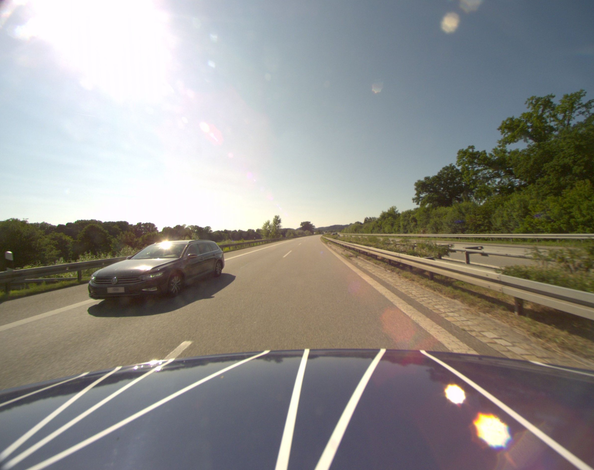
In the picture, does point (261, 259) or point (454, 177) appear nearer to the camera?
point (261, 259)

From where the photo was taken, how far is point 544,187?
26045 mm

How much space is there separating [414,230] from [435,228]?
288 inches

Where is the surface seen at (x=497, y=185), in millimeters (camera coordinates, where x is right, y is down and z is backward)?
(34970, -8629, -37721)

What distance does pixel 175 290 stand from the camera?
19.7 feet

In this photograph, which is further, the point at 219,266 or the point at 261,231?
the point at 261,231

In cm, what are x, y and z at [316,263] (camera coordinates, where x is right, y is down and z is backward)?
(113, 161, -1252)

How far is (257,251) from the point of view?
22565mm

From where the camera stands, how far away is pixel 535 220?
17.2m

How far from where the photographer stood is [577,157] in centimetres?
2743

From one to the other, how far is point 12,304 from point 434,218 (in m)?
42.9

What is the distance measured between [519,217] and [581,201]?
447cm

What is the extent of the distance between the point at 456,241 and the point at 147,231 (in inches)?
2744

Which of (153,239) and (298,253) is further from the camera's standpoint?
(153,239)

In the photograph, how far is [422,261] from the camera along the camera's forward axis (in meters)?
6.74

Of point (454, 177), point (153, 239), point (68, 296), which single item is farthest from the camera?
point (153, 239)

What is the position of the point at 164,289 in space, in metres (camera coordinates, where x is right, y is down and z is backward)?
(-3.19, 1.32, -5.58)

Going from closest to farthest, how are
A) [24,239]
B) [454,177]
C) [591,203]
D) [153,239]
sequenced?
1. [591,203]
2. [24,239]
3. [454,177]
4. [153,239]

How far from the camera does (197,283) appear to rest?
7099 millimetres

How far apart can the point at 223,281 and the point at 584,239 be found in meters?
21.4

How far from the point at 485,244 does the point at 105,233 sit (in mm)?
90421

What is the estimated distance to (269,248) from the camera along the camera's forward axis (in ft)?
86.8

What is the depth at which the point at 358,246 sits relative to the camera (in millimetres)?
15066
